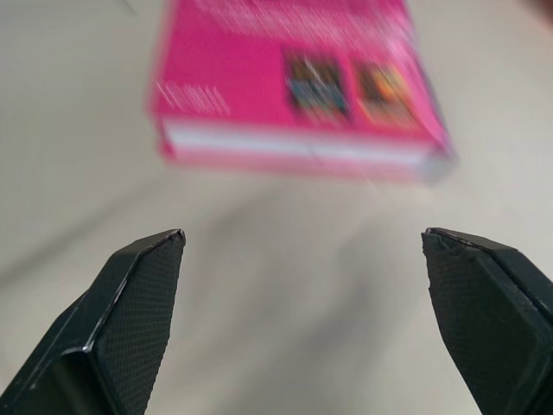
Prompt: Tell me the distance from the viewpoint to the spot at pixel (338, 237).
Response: It's roughly 15.7cm from the lens.

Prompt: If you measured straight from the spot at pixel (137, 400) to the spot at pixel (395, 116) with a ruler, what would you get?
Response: That's roughly 16.6cm.

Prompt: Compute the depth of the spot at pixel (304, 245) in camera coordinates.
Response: 15.3cm or so.

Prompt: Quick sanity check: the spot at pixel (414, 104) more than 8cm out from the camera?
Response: Yes.

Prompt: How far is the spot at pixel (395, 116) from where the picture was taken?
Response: Depth: 17.7cm.

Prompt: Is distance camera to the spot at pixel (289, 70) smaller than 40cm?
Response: Yes.

